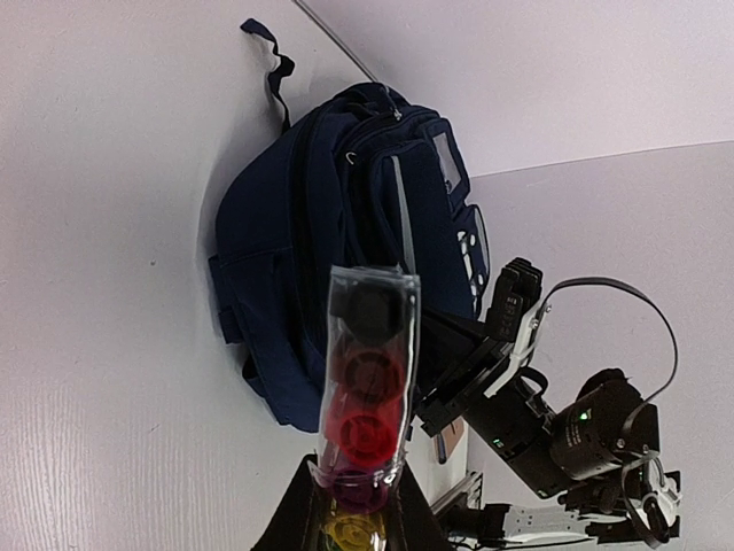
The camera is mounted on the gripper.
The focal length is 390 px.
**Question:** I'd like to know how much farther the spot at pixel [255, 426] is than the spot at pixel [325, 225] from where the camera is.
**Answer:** The depth gap between the spot at pixel [325, 225] and the farther spot at pixel [255, 426] is 0.048 meters.

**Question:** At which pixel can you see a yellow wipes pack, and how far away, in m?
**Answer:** I don't see any yellow wipes pack in this image.

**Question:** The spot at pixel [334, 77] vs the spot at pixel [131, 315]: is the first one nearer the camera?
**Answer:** no

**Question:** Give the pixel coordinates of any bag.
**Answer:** [299, 253]

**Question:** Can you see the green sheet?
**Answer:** no

